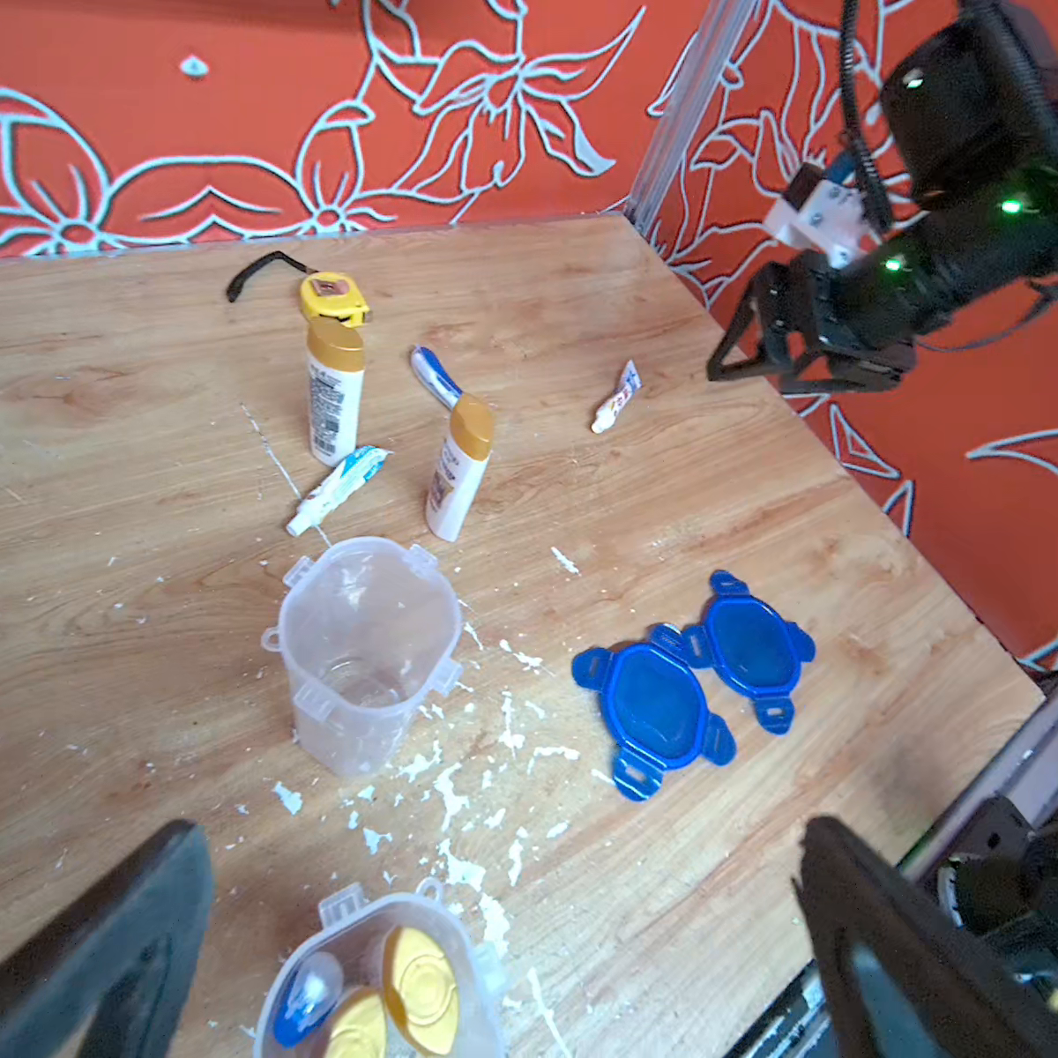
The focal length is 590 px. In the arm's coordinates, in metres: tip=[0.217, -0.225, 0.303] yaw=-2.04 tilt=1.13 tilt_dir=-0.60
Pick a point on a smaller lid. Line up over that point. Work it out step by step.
Smaller lid: pixel (331, 339)
Spot straight below the gripper: (380, 931)
Error right in the picture ≈ -0.069 m
Error up in the picture ≈ 0.301 m
Picture right, in the arm's axes = (cos(yaw), sin(yaw)) = (cos(-2.04), sin(-2.04)) = (-0.452, -0.892)
Picture up, in the arm's axes = (-sin(yaw), cos(yaw)) = (0.892, -0.452)
Move = error right · picture right + error up · picture up = -0.069 · (-0.452, -0.892) + 0.301 · (0.892, -0.452) = (0.300, -0.075) m
Target = tip + move = (0.217, -0.225) + (0.300, -0.075) = (0.517, -0.300) m
Distance to move = √(0.300² + (-0.075)²) = 0.309 m
Lined up to begin with (within 0.02 m)? 0.309 ≥ 0.02, so no
